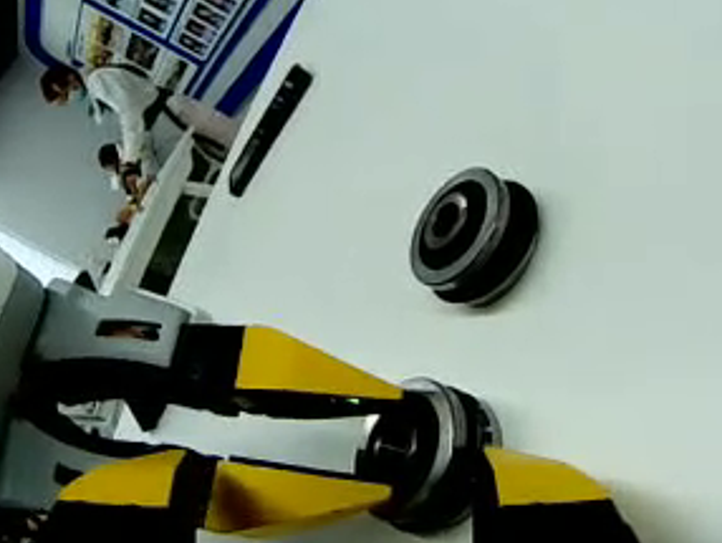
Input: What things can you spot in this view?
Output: I can see two dark, round metal parts, yellow-and-black gripper fingers, a slim black object, a white surface, people and a blue-and-white display board.
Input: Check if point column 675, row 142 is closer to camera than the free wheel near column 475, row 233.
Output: Yes.
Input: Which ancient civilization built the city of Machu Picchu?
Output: Machu Picchu was built by the Inca.
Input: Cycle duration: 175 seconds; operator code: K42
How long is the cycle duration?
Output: 175 seconds
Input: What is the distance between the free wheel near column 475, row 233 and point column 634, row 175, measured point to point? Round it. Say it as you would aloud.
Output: Two inches.
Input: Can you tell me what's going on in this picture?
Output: Yellow-and-black gripper fingers are around a dark, metal-rimmed wheel-like part on a white surface, with a similar part nearby and people in the background.
